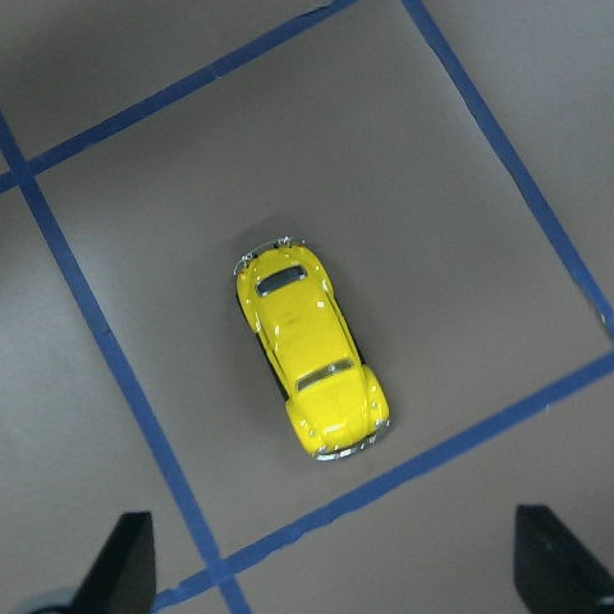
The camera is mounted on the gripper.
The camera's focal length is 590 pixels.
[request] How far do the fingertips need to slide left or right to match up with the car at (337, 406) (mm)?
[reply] Right by 12 millimetres.
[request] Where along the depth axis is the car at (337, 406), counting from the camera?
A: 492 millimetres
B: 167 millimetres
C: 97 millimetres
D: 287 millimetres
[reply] D
